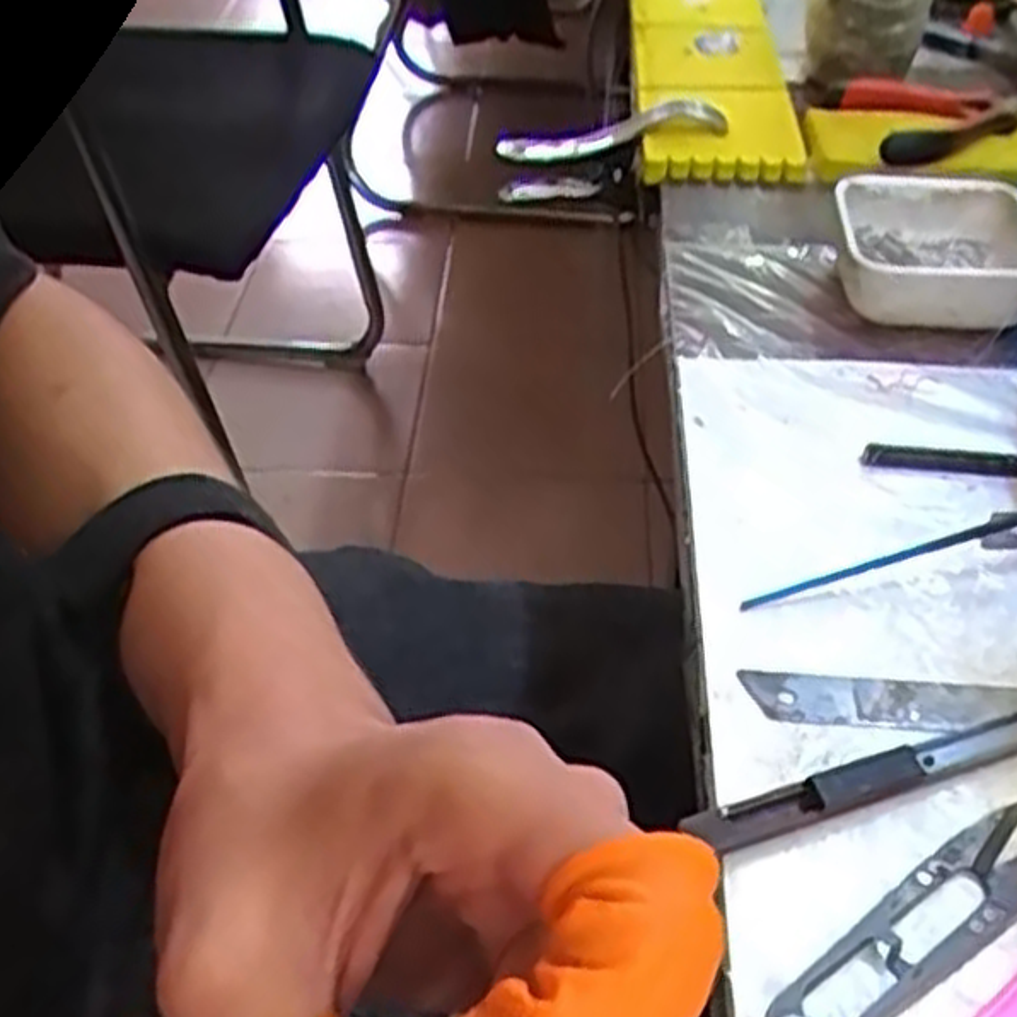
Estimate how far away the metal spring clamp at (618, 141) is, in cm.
63.9
